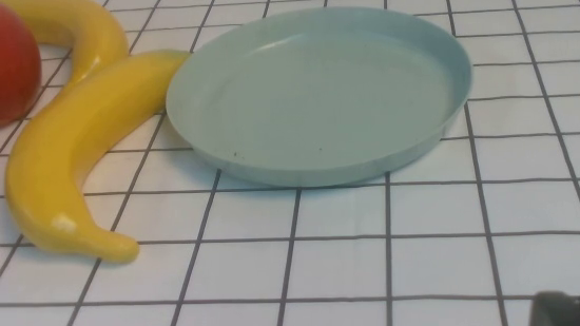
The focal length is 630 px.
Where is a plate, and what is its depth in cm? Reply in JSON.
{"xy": [317, 97], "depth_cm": 40.5}
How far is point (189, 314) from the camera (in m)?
0.287
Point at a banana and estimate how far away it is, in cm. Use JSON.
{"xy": [59, 146], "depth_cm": 33.2}
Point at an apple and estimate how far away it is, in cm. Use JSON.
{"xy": [19, 53], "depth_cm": 39.6}
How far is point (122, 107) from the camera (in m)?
0.377
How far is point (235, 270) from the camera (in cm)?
30.6
